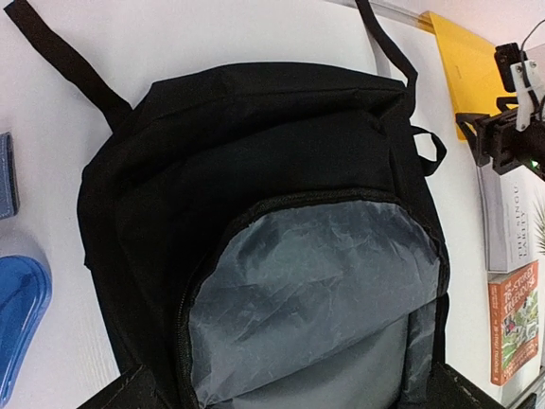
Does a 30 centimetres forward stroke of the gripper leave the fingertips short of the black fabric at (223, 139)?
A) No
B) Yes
A
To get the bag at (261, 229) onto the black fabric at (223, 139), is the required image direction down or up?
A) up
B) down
A
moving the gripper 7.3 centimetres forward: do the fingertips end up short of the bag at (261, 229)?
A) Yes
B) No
A
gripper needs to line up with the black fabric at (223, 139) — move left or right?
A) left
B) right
A
